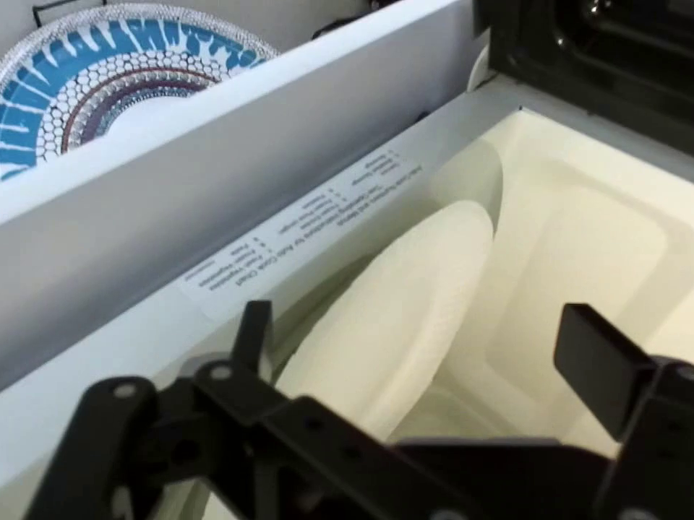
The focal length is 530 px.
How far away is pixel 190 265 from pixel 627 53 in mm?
219

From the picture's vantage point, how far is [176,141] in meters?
0.185

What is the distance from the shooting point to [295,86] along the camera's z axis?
8.52 inches

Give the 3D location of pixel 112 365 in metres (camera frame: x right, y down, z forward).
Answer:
(-0.079, 0.036, 0.174)

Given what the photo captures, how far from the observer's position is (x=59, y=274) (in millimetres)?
177

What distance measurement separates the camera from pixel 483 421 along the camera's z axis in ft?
1.569

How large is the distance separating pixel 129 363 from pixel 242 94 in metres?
0.108

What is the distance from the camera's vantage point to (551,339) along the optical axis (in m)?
0.390

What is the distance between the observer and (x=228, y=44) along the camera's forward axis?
695 mm

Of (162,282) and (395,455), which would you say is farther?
(162,282)

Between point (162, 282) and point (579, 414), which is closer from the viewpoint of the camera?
point (162, 282)

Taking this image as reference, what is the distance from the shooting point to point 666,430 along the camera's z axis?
93 mm

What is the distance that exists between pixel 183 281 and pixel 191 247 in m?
0.025

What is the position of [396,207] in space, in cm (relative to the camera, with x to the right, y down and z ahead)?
(2.2, -2.4, 24.2)

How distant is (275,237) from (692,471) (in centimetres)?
16.1

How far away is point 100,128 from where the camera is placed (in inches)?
23.29

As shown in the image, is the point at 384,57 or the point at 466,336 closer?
the point at 384,57
